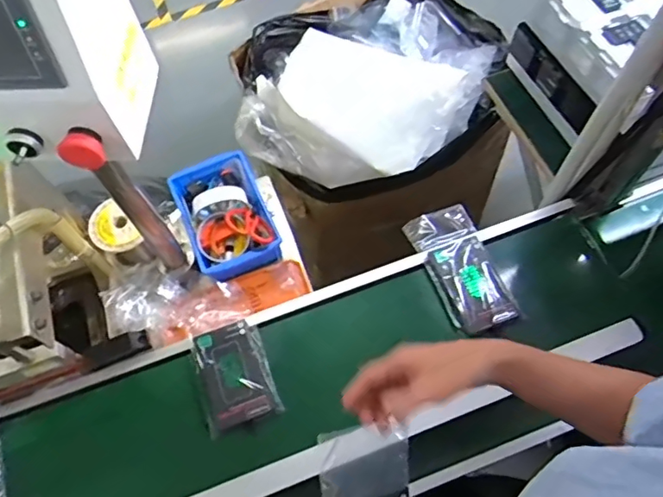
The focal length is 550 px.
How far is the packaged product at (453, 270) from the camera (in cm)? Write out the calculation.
Edges: (430, 212), (492, 328)
Actual span ≈ 19.1 cm
Span in pixels = sqrt((492 - 430)^2 + (328 - 212)^2) = 132 px
Distance from the camera = focal length * actual span / span in pixels = 550 * 19.1 / 132 = 79.6 cm
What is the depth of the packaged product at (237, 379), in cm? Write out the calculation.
Edges: (216, 329), (248, 422)
Actual span ≈ 13.4 cm
Span in pixels = sqrt((248 - 216)^2 + (422 - 329)^2) = 98 px
Distance from the camera = focal length * actual span / span in pixels = 550 * 13.4 / 98 = 75.2 cm
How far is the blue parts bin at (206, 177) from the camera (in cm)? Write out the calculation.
Edges: (204, 160), (247, 272)
Actual span ≈ 19.9 cm
Span in pixels = sqrt((247 - 204)^2 + (272 - 160)^2) = 120 px
Distance from the camera = focal length * actual span / span in pixels = 550 * 19.9 / 120 = 91.2 cm
